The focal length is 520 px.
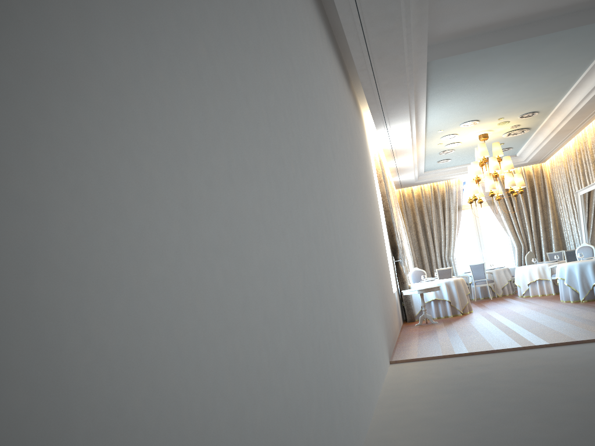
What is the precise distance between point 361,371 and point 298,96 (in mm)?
2288

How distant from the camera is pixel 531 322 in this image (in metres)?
8.86

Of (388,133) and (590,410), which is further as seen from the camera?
(388,133)

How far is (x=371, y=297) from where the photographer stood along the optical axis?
610 cm

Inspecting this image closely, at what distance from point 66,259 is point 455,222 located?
1760cm

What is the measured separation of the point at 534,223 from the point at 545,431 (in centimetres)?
1492

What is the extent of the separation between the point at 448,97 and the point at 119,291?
31.9ft

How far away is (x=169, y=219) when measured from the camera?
1.38 metres

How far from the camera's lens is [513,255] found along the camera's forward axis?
1739 cm

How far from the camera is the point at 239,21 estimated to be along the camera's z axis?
2.41 metres

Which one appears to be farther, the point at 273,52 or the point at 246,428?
the point at 273,52

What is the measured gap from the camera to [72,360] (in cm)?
92

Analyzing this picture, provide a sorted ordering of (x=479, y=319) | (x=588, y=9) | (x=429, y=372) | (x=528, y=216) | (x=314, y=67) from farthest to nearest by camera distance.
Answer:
(x=528, y=216) > (x=479, y=319) > (x=588, y=9) > (x=429, y=372) > (x=314, y=67)

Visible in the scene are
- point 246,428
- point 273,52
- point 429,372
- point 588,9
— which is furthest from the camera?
point 588,9

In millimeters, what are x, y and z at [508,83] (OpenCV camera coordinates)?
(3902, -2589, 9546)

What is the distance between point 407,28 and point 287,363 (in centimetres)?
531

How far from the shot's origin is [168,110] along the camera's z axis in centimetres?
149

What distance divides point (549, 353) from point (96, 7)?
251 inches

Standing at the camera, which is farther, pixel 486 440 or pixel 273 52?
pixel 486 440

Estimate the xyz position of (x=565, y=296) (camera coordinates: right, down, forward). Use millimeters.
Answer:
(5879, 1611, 11296)

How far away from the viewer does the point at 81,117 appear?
3.52 feet

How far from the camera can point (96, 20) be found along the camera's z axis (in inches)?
46.9

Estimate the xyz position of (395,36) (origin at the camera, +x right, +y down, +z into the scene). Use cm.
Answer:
(123, -232, 641)
